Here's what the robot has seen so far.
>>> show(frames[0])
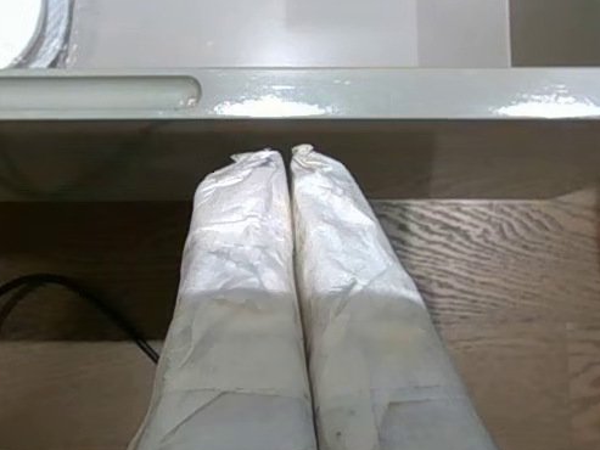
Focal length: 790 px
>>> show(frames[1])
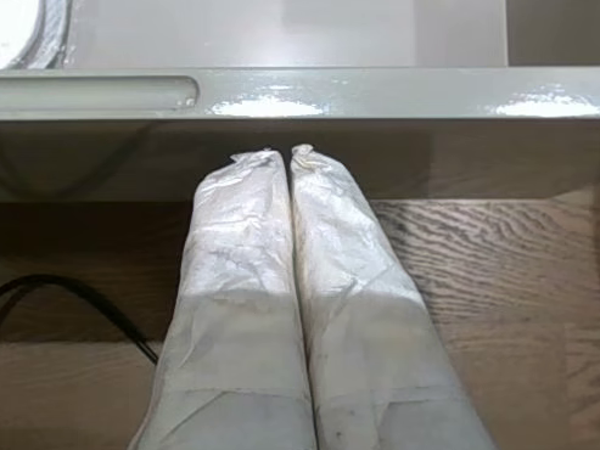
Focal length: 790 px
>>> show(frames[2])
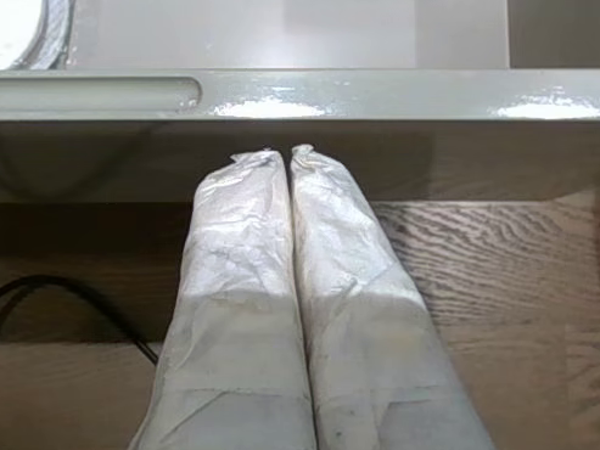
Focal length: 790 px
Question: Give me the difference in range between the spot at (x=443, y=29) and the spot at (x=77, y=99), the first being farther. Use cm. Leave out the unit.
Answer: 21.5

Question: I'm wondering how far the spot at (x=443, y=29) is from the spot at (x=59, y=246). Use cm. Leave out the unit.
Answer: 51.4

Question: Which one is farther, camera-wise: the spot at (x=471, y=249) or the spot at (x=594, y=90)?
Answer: spot at (x=471, y=249)

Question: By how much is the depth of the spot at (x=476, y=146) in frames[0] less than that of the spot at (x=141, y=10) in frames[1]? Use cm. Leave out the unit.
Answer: 13.5

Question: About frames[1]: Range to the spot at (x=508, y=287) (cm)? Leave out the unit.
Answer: 86.5

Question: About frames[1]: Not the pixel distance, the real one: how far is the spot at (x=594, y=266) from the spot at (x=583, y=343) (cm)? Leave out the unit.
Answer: 8.3

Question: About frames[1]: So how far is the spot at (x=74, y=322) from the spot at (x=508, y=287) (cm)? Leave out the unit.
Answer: 46.8

